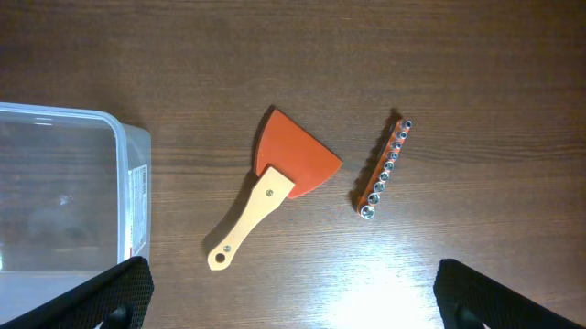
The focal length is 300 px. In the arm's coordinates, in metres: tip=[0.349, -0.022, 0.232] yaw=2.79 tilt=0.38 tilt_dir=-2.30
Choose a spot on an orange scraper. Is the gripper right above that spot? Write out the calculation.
Orange scraper: at (296, 164)
Where the gripper would land: (260, 180)
Error right in the picture ≈ 0.039 m
Error up in the picture ≈ 0.018 m
Picture right, in the arm's axes = (cos(yaw), sin(yaw)) = (cos(2.79), sin(2.79)) = (-0.939, 0.344)
Picture up, in the arm's axes = (-sin(yaw), cos(yaw)) = (-0.344, -0.939)
Move = error right × picture right + error up × picture up = 0.039 × (-0.939, 0.344) + 0.018 × (-0.344, -0.939) = (-0.043, -0.003) m
New position = tip + move = (0.349, -0.022) + (-0.043, -0.003) = (0.306, -0.025) m
Distance to move = √((-0.043)² + (-0.003)²) = 0.043 m
Lined up (within 0.02 m)? 0.043 ≥ 0.02, so no
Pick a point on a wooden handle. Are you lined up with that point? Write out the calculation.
Wooden handle: at (273, 186)
Where the gripper would land: (260, 180)
Error right in the picture ≈ 0.013 m
Error up in the picture ≈ -0.006 m
Picture right, in the arm's axes = (cos(yaw), sin(yaw)) = (cos(2.79), sin(2.79)) = (-0.939, 0.344)
Picture up, in the arm's axes = (-sin(yaw), cos(yaw)) = (-0.344, -0.939)
Move = error right × picture right + error up × picture up = 0.013 × (-0.939, 0.344) + (-0.006) × (-0.344, -0.939) = (-0.010, 0.010) m
New position = tip + move = (0.349, -0.022) + (-0.010, 0.010) = (0.339, -0.012) m
Distance to move = √((-0.010)² + 0.010²) = 0.014 m
Lined up (within 0.02 m)? 0.014 < 0.02, so yes
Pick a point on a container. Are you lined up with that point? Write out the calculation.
Container: at (76, 155)
Where the gripper would land: (260, 180)
Error right in the picture ≈ -0.190 m
Error up in the picture ≈ 0.027 m
Picture right, in the arm's axes = (cos(yaw), sin(yaw)) = (cos(2.79), sin(2.79)) = (-0.939, 0.344)
Picture up, in the arm's axes = (-sin(yaw), cos(yaw)) = (-0.344, -0.939)
Move = error right × picture right + error up × picture up = -0.190 × (-0.939, 0.344) + 0.027 × (-0.344, -0.939) = (0.169, -0.091) m
New position = tip + move = (0.349, -0.022) + (0.169, -0.091) = (0.518, -0.113) m
Distance to move = √(0.169² + (-0.091)²) = 0.192 m
Lined up (within 0.02 m)? 0.192 ≥ 0.02, so no
